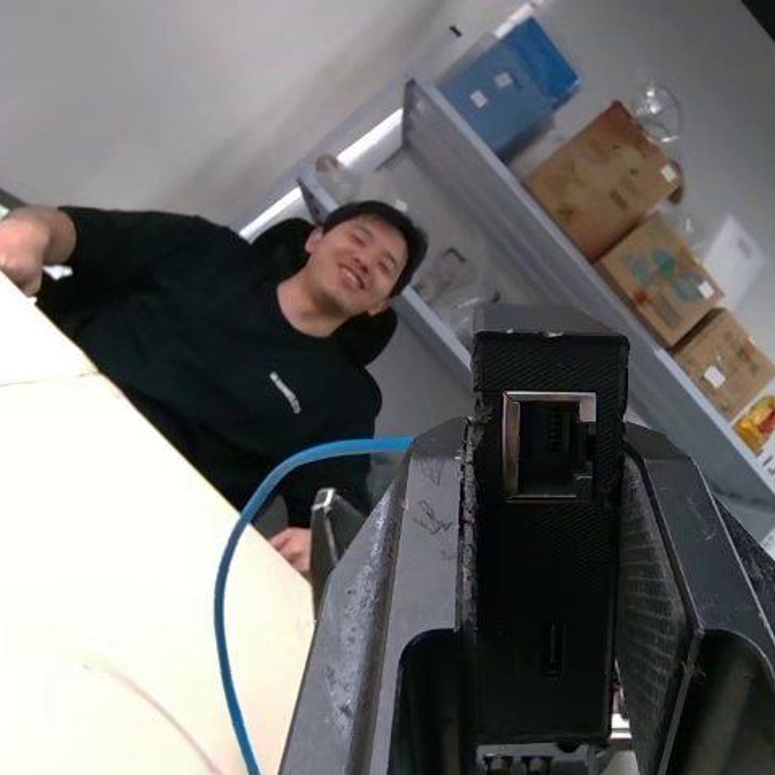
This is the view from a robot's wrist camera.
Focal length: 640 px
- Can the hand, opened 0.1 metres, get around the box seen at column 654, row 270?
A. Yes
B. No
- B.
